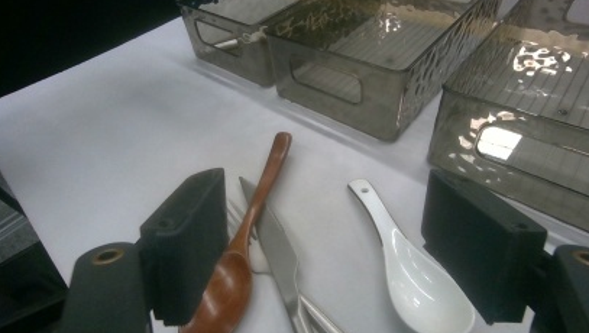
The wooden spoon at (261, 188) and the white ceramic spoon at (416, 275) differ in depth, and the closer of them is the white ceramic spoon.
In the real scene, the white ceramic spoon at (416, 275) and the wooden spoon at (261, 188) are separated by 5.0 in, point to point.
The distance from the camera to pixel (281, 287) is 8.2 in.
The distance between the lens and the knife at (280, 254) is 8.7 in.
